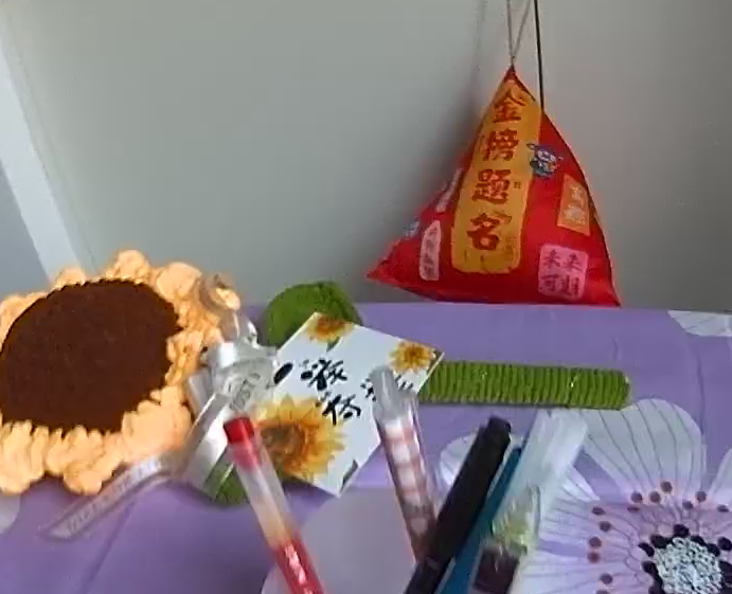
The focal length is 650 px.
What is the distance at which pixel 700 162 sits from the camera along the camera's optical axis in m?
0.56

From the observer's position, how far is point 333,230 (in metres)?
0.68

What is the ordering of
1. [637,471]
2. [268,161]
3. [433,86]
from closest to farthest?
[637,471] < [433,86] < [268,161]

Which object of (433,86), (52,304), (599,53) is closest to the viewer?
(52,304)

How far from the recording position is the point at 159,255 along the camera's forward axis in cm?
73.1

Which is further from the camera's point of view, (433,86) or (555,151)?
(433,86)

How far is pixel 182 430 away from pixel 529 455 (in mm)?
250

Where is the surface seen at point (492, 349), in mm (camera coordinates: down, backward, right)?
(32, -402, 78)

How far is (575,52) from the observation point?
1.750 ft

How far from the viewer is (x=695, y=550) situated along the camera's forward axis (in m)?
0.26

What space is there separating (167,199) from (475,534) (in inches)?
23.58

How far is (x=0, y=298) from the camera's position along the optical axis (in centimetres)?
72.4

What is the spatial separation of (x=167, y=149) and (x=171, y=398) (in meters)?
0.38

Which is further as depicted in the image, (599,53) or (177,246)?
(177,246)

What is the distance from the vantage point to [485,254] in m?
0.49

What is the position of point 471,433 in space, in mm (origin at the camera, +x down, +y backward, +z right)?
(73, -346, 58)

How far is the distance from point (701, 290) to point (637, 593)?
461 millimetres

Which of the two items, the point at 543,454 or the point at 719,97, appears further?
the point at 719,97

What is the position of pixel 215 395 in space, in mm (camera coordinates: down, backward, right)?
(47, -317, -75)

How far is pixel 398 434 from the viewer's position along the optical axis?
0.562ft

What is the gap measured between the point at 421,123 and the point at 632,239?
0.23 meters

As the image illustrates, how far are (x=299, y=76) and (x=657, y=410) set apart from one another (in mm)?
433

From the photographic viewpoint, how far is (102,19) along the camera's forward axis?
0.59m
